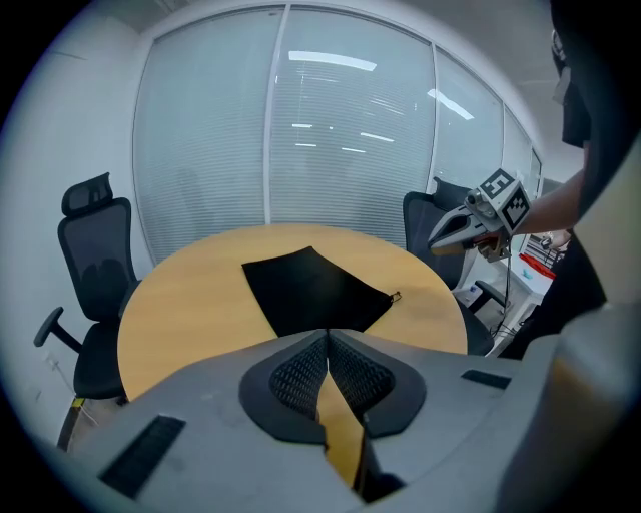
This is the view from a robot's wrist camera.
Nearer to camera: point column 296, row 312, or point column 274, row 189?
Options: point column 296, row 312 | point column 274, row 189

point column 296, row 312

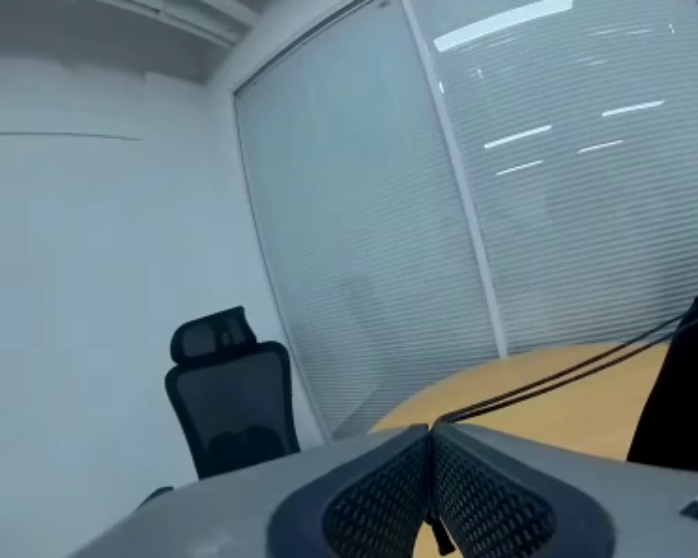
Nearer to camera: point column 423, row 362, or point column 513, row 263?
Options: point column 513, row 263 | point column 423, row 362

point column 513, row 263

